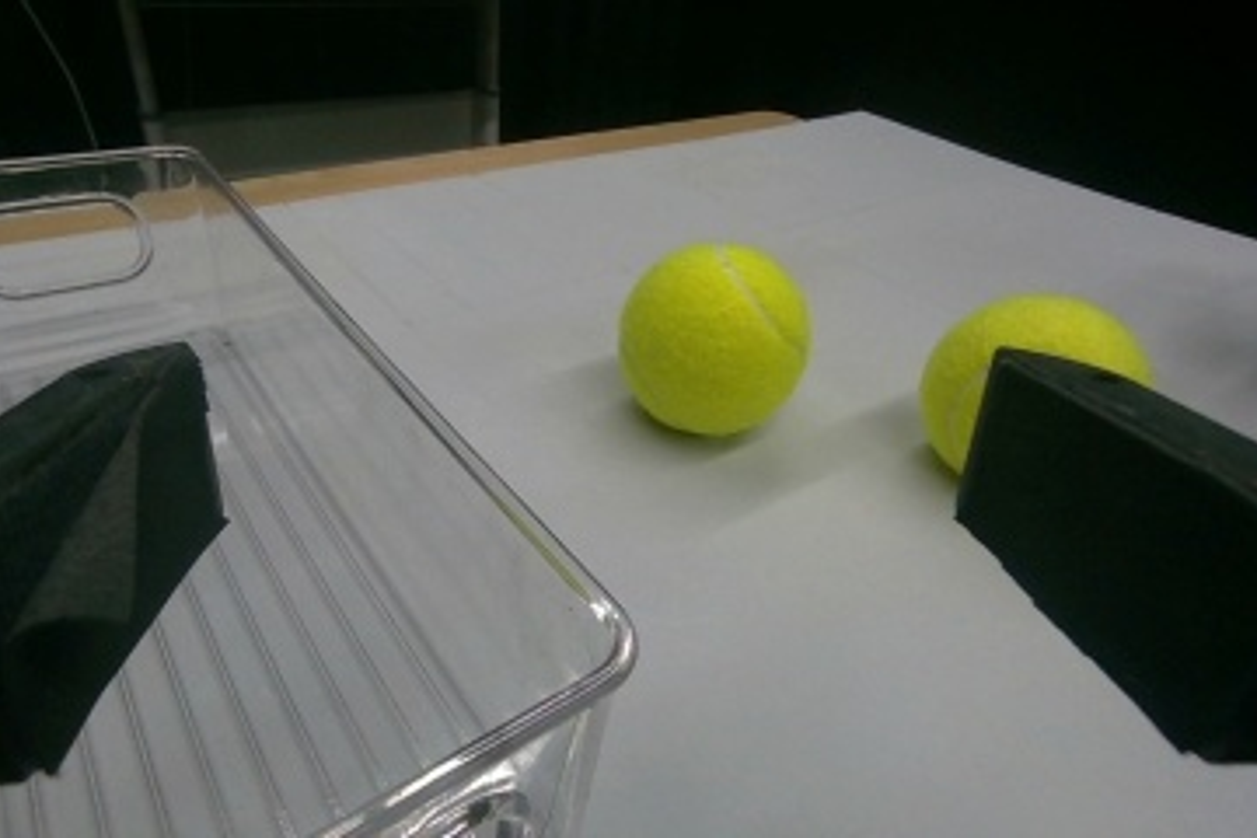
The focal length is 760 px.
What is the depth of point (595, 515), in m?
0.239
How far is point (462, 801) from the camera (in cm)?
10.4
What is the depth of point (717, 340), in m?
0.240
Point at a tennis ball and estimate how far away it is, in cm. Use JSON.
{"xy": [717, 322], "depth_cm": 23.9}
